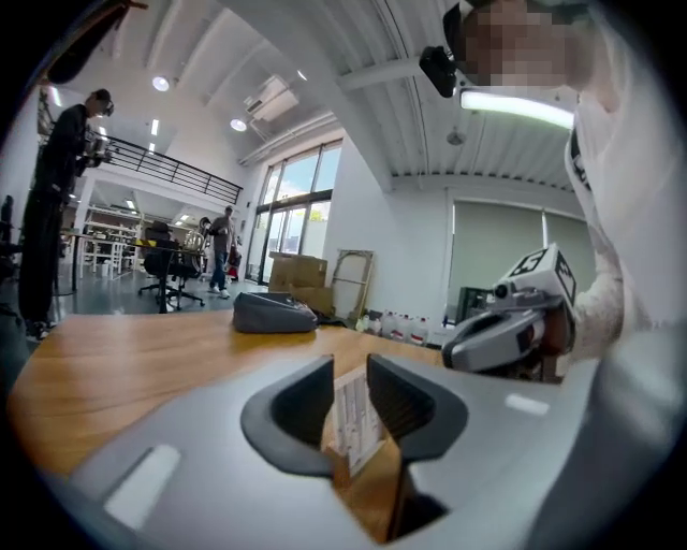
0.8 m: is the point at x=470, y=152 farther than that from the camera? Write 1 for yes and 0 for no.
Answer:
1
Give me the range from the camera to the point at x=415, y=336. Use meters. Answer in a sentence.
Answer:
The camera sees the point at x=415, y=336 at a depth of 2.29 m.
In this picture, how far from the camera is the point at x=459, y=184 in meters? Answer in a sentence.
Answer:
Along the camera's viewing axis, the point at x=459, y=184 is 2.17 m out.
